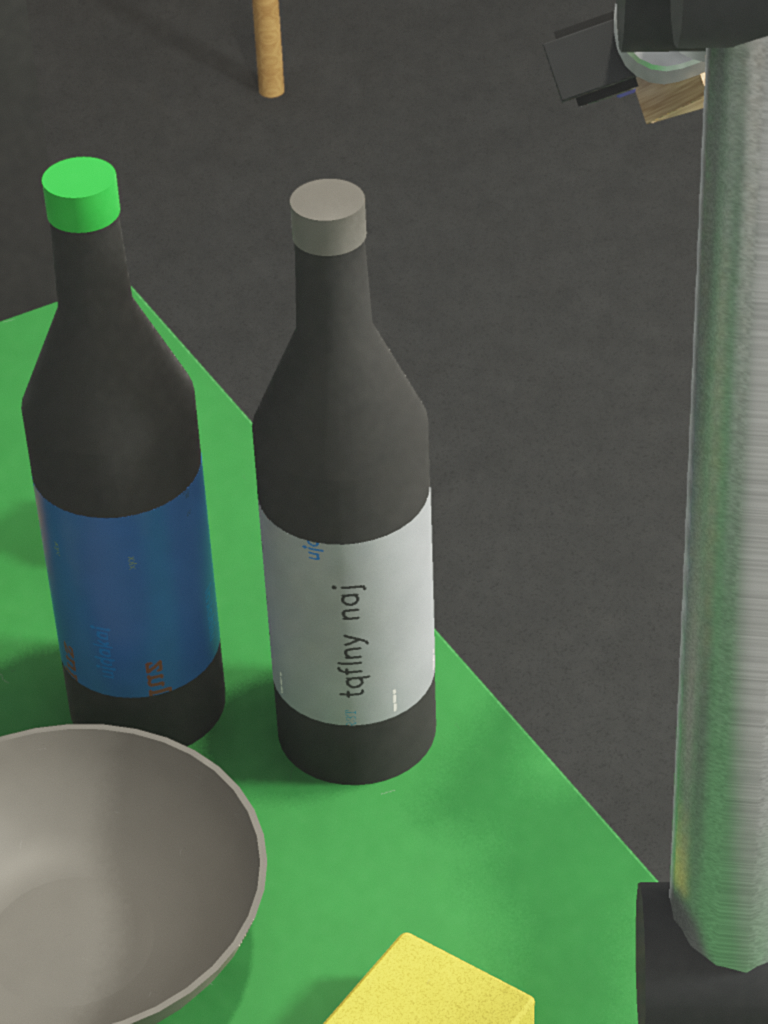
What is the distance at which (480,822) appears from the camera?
1.16 m

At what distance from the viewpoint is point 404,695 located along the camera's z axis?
1155 mm

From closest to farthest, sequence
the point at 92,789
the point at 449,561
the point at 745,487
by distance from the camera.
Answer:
the point at 745,487, the point at 92,789, the point at 449,561

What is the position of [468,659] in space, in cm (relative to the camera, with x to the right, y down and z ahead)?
(7.1, 12.3, 211.5)

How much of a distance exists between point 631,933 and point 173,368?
318mm

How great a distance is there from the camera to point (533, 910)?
3.677 ft

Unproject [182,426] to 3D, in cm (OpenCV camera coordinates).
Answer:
(-8.7, -3.7, 109.4)

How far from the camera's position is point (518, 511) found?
2.26 metres

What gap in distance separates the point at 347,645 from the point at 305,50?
6.066 ft

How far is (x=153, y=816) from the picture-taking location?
1145 mm

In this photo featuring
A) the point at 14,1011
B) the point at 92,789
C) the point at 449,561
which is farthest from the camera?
the point at 449,561

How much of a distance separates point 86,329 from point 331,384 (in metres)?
0.11

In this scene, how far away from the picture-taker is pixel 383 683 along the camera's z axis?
114.2 centimetres

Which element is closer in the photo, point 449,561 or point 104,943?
point 104,943

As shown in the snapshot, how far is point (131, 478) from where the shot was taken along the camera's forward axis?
1089 millimetres

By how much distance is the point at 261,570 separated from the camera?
1297 millimetres

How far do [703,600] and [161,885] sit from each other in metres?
0.40

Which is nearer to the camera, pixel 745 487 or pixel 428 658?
pixel 745 487

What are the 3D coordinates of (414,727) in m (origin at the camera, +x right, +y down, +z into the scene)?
(0.014, 0.100, 1.174)

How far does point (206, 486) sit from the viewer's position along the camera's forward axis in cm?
135.0

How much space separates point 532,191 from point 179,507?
62.29 inches

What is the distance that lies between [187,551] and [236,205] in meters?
1.54

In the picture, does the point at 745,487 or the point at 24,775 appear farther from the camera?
the point at 24,775
